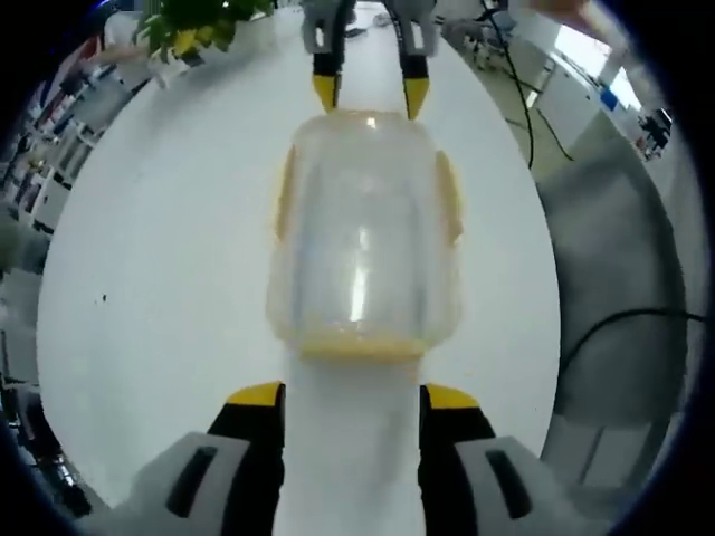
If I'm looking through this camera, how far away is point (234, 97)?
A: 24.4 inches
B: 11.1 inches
B

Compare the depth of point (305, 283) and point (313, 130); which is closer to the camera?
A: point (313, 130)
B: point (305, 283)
B

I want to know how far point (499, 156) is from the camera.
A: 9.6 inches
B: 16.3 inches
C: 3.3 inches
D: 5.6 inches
A

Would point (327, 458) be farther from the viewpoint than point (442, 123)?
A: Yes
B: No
B

